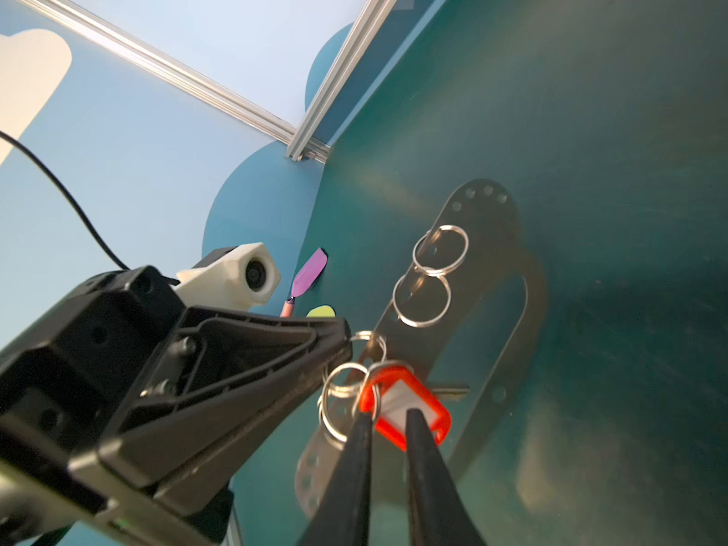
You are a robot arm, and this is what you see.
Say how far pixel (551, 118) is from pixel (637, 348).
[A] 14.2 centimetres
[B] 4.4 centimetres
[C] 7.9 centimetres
A
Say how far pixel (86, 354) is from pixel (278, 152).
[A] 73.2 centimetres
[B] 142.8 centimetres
A
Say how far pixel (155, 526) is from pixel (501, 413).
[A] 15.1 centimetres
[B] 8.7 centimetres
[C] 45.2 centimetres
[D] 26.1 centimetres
A
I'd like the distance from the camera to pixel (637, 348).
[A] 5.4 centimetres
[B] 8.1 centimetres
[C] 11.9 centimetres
C
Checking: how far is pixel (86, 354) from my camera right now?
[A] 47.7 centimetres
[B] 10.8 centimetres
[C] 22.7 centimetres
B
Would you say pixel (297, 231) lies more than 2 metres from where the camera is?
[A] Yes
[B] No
B
